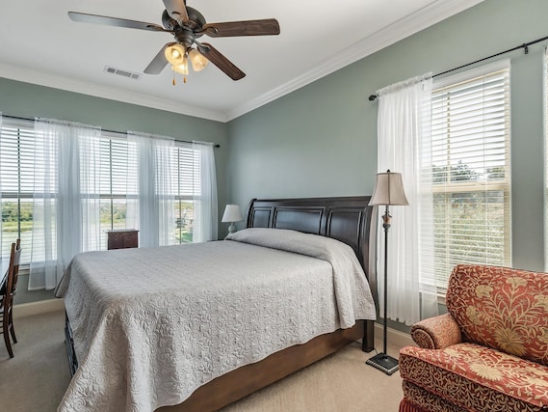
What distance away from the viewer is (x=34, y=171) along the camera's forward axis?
3.48 metres

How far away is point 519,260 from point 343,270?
1196mm

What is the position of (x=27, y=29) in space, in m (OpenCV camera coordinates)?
(-2.31, -1.65, 2.60)

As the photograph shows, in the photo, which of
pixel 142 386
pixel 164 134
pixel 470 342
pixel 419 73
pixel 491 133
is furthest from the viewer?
pixel 164 134

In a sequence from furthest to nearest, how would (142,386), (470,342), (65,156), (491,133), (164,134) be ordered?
(164,134), (65,156), (491,133), (470,342), (142,386)

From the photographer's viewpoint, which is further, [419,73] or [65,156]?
[65,156]

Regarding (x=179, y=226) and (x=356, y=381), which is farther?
(x=179, y=226)

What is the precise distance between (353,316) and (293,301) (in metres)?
0.67

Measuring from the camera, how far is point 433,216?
236cm

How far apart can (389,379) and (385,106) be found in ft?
7.56

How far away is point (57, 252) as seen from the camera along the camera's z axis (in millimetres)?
3559

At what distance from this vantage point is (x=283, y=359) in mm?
1966

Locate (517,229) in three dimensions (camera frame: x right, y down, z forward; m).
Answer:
(1.68, 0.16, 1.93)

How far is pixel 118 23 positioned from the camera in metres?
1.86

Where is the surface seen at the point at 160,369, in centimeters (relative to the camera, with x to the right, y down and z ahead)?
(-58, 83, 142)

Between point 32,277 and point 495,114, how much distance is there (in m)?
5.06

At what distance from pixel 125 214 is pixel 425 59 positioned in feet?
13.6

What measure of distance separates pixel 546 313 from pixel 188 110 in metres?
4.87

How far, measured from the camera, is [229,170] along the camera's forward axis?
17.0ft

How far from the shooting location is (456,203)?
228 cm

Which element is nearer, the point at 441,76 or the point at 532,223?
the point at 532,223

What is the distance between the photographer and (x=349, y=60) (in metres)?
3.04

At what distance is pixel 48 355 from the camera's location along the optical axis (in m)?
2.48
